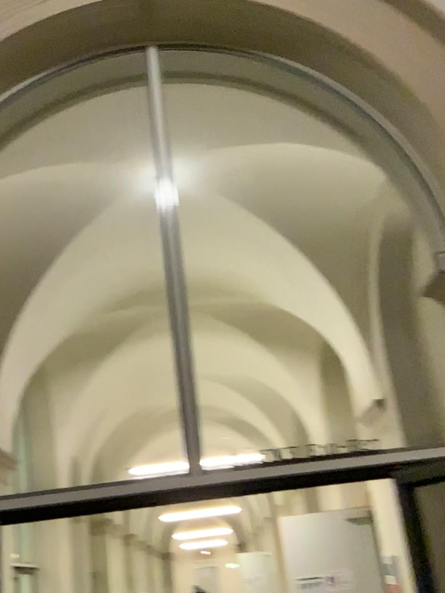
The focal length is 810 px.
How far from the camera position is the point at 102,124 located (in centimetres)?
454

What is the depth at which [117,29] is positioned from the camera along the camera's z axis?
392 cm

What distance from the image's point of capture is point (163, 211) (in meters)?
3.77

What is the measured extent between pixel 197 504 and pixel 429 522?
926mm

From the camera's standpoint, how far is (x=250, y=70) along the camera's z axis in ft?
14.3

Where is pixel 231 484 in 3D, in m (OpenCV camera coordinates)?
(0.04, 0.76, 3.40)

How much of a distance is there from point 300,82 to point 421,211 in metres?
0.97

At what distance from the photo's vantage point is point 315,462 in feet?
11.0

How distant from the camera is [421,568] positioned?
3.22 meters

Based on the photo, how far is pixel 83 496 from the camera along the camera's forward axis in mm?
3365

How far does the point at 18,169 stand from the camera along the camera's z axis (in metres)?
4.41

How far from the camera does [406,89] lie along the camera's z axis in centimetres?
374

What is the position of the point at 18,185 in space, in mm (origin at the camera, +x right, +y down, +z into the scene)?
(-1139, -623, 4466)

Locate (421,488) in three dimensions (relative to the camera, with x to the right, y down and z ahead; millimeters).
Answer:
(738, 709, 3112)
